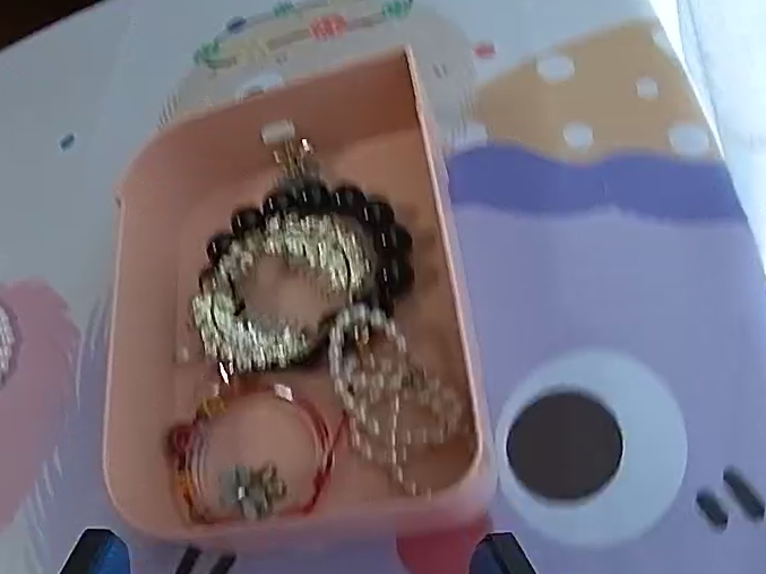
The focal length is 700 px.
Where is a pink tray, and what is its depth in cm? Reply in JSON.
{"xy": [366, 122], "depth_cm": 29.1}
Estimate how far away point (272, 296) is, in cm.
28.0
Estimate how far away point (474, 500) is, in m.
0.207
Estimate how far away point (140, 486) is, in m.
0.250
